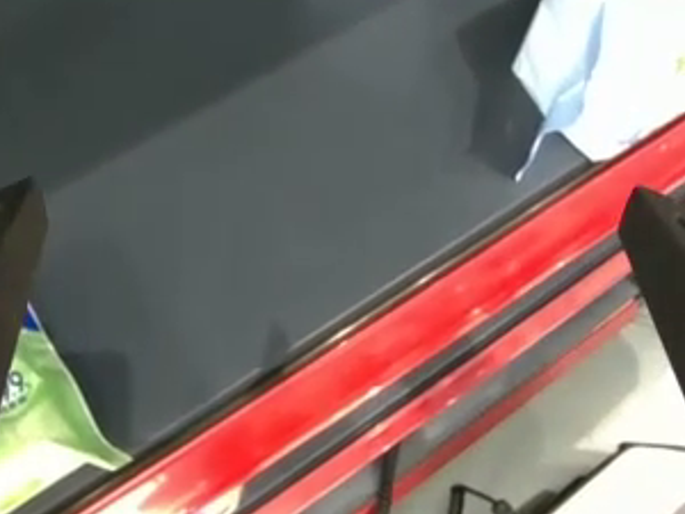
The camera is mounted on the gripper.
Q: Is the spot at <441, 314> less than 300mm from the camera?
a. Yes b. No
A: b
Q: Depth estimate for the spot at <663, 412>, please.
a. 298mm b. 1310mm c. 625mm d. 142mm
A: b
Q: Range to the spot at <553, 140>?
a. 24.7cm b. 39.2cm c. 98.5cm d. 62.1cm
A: b
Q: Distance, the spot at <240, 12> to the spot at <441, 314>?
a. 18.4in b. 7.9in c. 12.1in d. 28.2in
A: b
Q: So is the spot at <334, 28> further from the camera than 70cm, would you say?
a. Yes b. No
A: b
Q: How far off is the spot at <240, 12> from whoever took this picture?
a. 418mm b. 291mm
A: a
